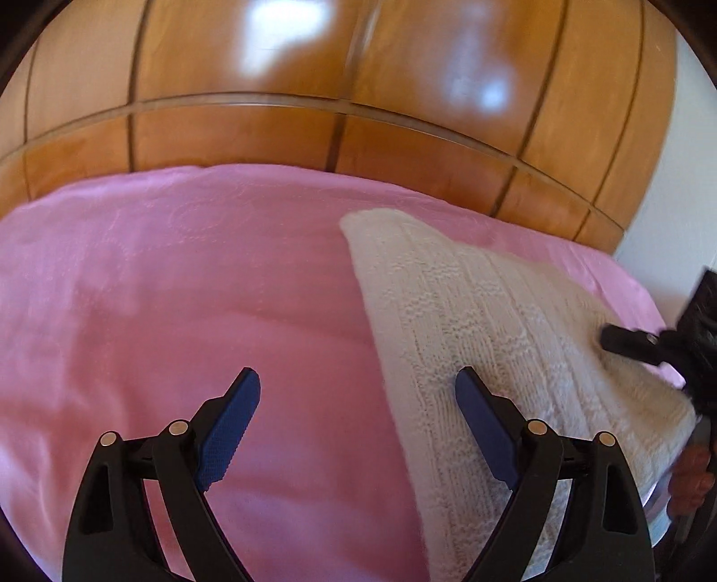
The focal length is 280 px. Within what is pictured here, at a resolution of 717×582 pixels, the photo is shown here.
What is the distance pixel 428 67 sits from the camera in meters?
0.335

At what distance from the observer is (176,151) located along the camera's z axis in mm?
352

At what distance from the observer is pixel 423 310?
0.510 feet

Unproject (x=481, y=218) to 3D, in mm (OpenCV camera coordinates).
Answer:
(236, -154, 476)

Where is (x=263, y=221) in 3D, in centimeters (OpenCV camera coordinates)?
(-10.3, -8.4, 28.1)

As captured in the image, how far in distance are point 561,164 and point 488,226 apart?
35.6cm

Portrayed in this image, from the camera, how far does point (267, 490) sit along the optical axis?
0.343ft

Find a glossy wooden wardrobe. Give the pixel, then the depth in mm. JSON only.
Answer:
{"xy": [314, 90], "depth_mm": 344}

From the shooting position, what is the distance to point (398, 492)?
0.118 metres

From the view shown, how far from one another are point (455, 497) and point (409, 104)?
0.517 m

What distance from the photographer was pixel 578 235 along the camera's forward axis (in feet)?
2.221

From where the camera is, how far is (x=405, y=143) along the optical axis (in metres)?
0.439

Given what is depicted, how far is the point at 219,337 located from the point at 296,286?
77 mm

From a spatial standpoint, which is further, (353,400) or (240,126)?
(240,126)

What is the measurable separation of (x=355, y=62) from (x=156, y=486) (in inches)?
21.21

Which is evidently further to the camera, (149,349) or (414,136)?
(414,136)

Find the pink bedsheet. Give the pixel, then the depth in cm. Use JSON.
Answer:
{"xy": [179, 291], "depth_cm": 18.2}

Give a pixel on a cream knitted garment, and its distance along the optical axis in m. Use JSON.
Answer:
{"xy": [493, 323], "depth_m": 0.151}

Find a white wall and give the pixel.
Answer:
(672, 202)

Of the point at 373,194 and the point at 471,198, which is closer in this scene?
the point at 373,194

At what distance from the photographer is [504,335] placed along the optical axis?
0.146 metres
